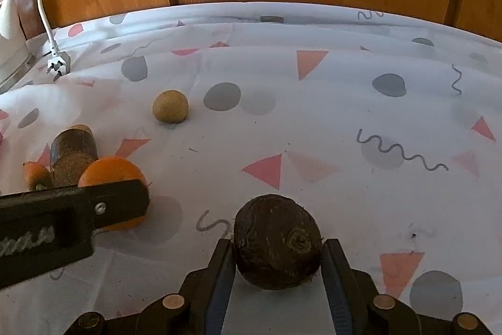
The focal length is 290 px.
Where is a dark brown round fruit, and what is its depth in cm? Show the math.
Location: (278, 241)
Opposite edges: (272, 194), (283, 289)
Size in pixels = √((283 − 272)² + (289 − 194)²) = 96 px
Real size ≈ 4.0 cm
Depth = focal length × real size ÷ size in pixels = 290 × 4.0 ÷ 96 = 12.1 cm
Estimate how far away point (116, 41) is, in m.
0.327
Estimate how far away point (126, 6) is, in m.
0.344
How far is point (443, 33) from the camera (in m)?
0.294
